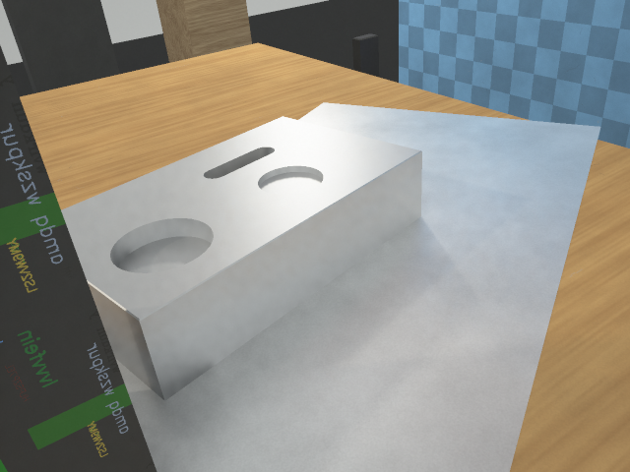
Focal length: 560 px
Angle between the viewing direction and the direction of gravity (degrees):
59°
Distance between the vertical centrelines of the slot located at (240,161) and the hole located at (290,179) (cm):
4cm
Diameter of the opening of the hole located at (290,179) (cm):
3cm
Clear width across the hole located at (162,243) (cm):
4cm
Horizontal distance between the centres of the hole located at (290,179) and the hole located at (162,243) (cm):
7cm
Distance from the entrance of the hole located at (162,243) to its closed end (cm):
1cm
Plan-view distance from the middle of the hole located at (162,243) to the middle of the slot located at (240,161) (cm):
8cm
